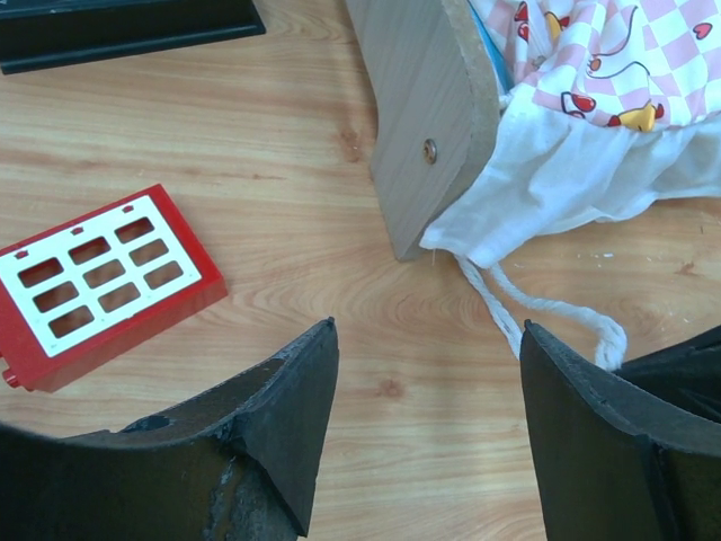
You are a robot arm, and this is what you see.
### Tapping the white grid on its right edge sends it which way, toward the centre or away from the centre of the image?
away from the centre

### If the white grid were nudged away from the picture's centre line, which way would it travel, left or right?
left

